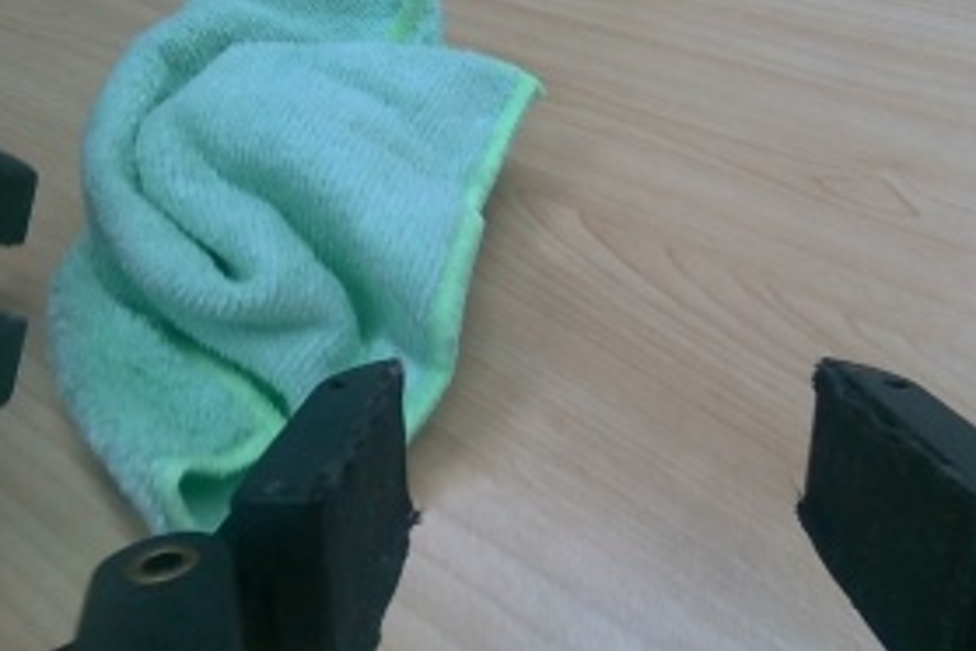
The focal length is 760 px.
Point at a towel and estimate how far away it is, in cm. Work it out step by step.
Location: (302, 134)
Endpoints: (86, 182), (464, 297)
Size in pixels = √((464 − 86)² + (297 − 182)²) = 395 px
Physical size ≈ 9.2 cm
Depth = focal length × physical size / size in pixels = 760 × 9.2 / 395 = 17.7 cm
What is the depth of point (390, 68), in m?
0.20
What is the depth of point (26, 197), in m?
0.20
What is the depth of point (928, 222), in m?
0.22
